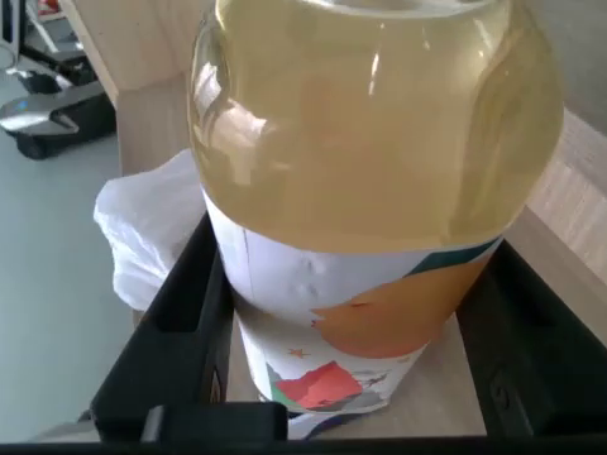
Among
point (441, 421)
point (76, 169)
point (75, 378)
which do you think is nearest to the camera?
point (441, 421)

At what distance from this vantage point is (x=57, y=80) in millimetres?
1760

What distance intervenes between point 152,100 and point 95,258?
928 mm

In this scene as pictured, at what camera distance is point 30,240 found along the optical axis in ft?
5.03

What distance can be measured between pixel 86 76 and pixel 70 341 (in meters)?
1.17

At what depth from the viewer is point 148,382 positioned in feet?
0.23

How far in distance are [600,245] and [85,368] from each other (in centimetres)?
127.8

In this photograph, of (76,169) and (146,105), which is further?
(76,169)

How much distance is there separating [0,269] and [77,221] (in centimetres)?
30.1

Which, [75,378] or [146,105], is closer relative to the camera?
[146,105]

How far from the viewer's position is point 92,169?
68.96 inches

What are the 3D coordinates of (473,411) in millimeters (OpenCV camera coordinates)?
(142, 154, 346)

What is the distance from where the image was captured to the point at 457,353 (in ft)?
1.24

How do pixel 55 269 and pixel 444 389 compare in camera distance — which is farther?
pixel 55 269

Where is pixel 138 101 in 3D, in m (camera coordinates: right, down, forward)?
(-0.290, -0.222, 0.722)

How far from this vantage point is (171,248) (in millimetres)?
376

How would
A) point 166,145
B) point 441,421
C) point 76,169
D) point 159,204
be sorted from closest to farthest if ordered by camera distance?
point 441,421 < point 159,204 < point 166,145 < point 76,169

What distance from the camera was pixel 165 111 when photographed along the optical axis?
2.263ft

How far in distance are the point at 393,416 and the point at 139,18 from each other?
69.9 centimetres

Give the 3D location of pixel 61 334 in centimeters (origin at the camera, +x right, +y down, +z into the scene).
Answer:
(-75.2, 33.2, 127.4)

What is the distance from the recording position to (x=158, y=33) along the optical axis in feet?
2.31

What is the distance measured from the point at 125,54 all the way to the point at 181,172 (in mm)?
374

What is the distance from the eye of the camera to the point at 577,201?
0.39 m
